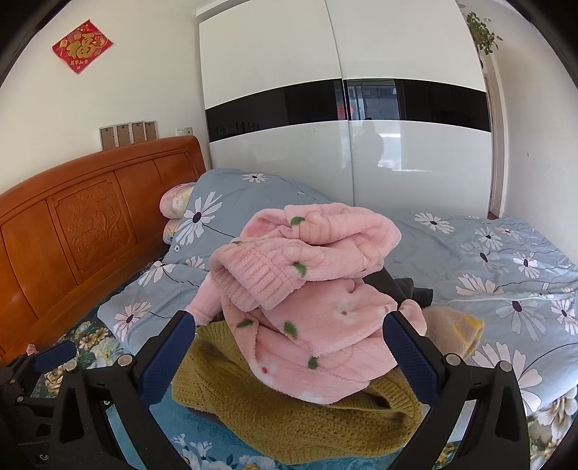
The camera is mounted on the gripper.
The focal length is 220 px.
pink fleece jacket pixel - (x=310, y=311)
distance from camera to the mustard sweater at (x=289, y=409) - 0.22 meters
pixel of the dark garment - (x=404, y=289)
